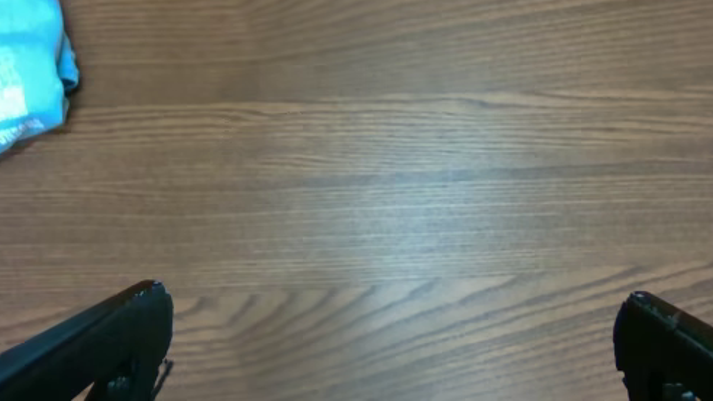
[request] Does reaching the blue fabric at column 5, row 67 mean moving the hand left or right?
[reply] For the blue fabric at column 5, row 67, it's left.
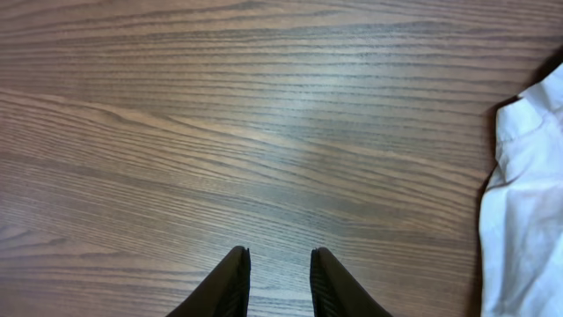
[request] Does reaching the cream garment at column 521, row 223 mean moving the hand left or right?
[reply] For the cream garment at column 521, row 223, it's right.
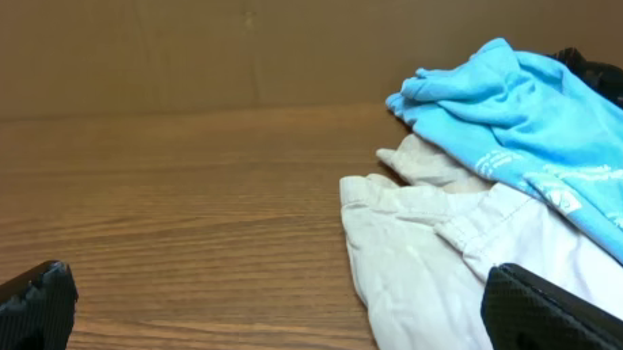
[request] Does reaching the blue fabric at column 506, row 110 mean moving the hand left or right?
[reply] For the blue fabric at column 506, row 110, it's right.
